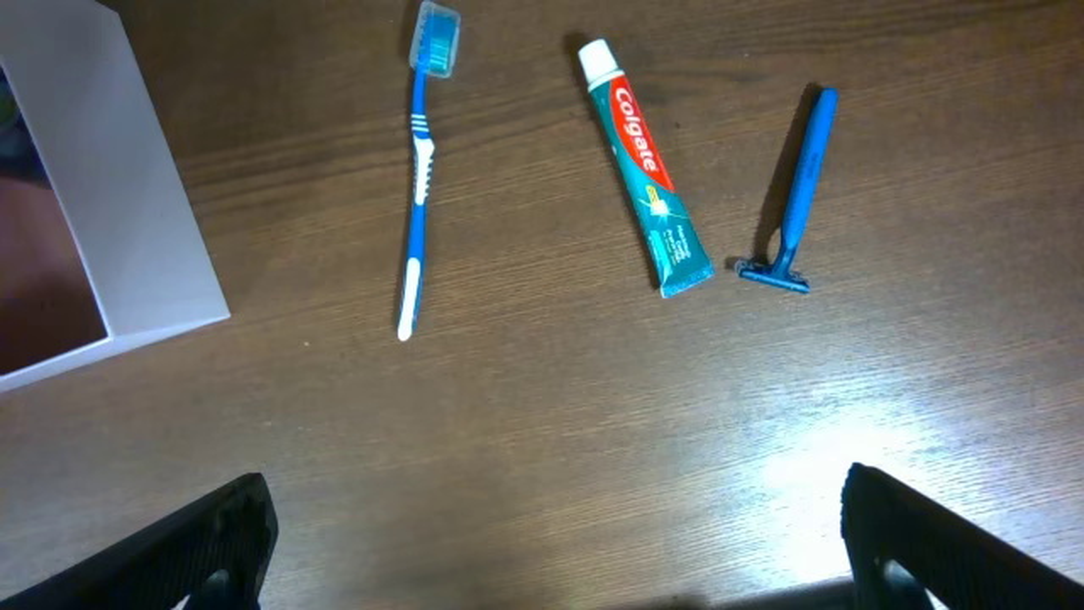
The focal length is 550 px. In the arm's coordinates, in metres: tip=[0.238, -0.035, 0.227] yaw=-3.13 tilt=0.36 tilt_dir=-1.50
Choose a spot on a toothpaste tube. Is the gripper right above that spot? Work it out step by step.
Toothpaste tube: pixel (683, 268)
Going straight down, the gripper lands at: (548, 332)
Error right in the picture ≈ 0.077 m
Error up in the picture ≈ 0.039 m
Picture right, in the arm's axes = (cos(yaw), sin(yaw)) = (cos(-3.13), sin(-3.13)) = (-1.000, -0.012)
Picture up, in the arm's axes = (-sin(yaw), cos(yaw)) = (0.012, -1.000)
Move = error right * picture right + error up * picture up = 0.077 * (-1.000, -0.012) + 0.039 * (0.012, -1.000) = (-0.077, -0.040) m
New position = tip + move = (0.238, -0.035) + (-0.077, -0.040) = (0.161, -0.075) m
Length of the move = sqrt((-0.077)^2 + (-0.040)^2) = 0.087 m
Lined up (within 0.02 m)? 0.087 >= 0.02, so no
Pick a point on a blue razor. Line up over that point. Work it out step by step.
Blue razor: pixel (773, 273)
Going straight down, the gripper lands at: (548, 332)
Error right in the picture ≈ 0.128 m
Error up in the picture ≈ 0.037 m
Picture right, in the arm's axes = (cos(yaw), sin(yaw)) = (cos(-3.13), sin(-3.13)) = (-1.000, -0.012)
Picture up, in the arm's axes = (-sin(yaw), cos(yaw)) = (0.012, -1.000)
Move = error right * picture right + error up * picture up = 0.128 * (-1.000, -0.012) + 0.037 * (0.012, -1.000) = (-0.128, -0.039) m
New position = tip + move = (0.238, -0.035) + (-0.128, -0.039) = (0.110, -0.074) m
Length of the move = sqrt((-0.128)^2 + (-0.039)^2) = 0.134 m
Lined up to begin with (within 0.02 m)? 0.134 >= 0.02, so no
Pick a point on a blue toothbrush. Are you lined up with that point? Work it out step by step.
Blue toothbrush: pixel (434, 44)
Going straight down, the gripper lands at: (548, 332)
Error right in the picture ≈ -0.064 m
Error up in the picture ≈ 0.164 m
Picture right, in the arm's axes = (cos(yaw), sin(yaw)) = (cos(-3.13), sin(-3.13)) = (-1.000, -0.012)
Picture up, in the arm's axes = (-sin(yaw), cos(yaw)) = (0.012, -1.000)
Move = error right * picture right + error up * picture up = -0.064 * (-1.000, -0.012) + 0.164 * (0.012, -1.000) = (0.066, -0.163) m
New position = tip + move = (0.238, -0.035) + (0.066, -0.163) = (0.304, -0.198) m
Length of the move = sqrt(0.066^2 + (-0.163)^2) = 0.176 m
Lined up (within 0.02 m)? 0.176 >= 0.02, so no
